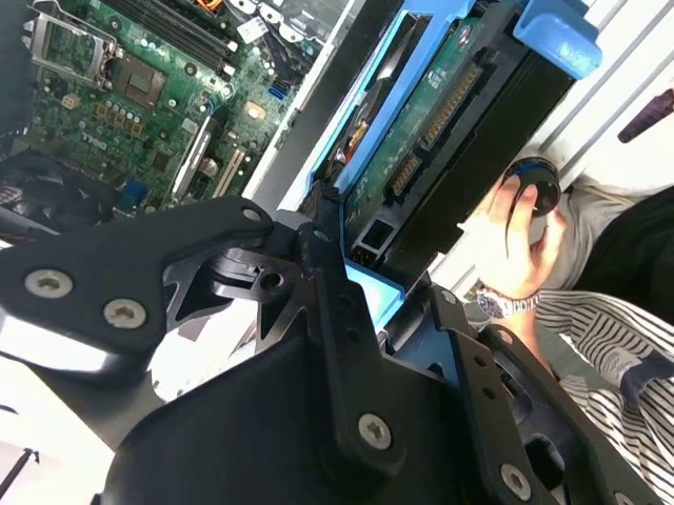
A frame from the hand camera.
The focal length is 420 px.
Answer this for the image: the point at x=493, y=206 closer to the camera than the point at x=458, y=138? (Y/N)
N
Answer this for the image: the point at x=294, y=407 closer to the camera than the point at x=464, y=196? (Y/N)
Y
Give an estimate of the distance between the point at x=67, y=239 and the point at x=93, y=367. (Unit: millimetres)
25 mm
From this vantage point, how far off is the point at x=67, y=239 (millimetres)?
74 mm
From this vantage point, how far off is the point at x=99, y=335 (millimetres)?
62 mm
